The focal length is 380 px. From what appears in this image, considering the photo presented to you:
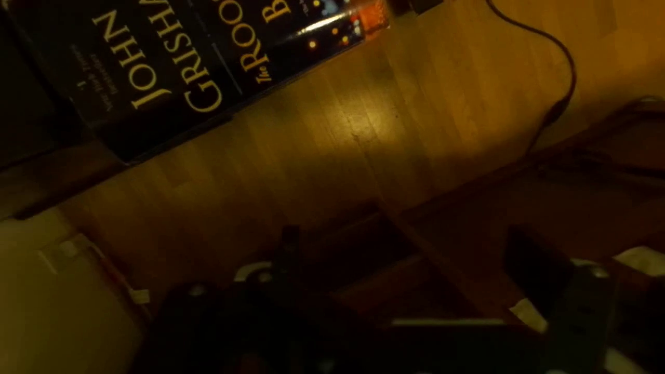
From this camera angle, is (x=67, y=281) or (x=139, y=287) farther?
(x=139, y=287)

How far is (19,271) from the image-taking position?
0.804m

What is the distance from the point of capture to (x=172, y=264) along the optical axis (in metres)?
1.124

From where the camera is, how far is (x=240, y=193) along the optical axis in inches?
43.52

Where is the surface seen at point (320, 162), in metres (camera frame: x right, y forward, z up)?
(-0.042, 1.123, 0.079)

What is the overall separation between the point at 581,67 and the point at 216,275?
1.312 m

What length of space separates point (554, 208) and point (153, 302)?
1156mm

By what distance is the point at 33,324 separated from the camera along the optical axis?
78.6cm

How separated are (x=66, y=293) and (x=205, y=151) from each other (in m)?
0.474

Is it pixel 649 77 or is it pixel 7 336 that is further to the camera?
pixel 649 77

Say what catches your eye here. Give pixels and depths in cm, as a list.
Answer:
- wood floor [333, 134]: 111.1 cm
- thick book [207, 67]: 22.6 cm

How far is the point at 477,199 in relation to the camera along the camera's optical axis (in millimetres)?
1160

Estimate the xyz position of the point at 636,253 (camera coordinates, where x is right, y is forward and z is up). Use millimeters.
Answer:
(530, 670, -113)

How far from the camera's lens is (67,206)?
3.414 feet

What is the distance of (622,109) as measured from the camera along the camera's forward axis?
4.151ft

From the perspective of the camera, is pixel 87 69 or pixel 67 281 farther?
pixel 67 281

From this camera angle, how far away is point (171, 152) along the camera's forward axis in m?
1.050

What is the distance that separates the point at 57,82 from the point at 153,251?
39.11 inches
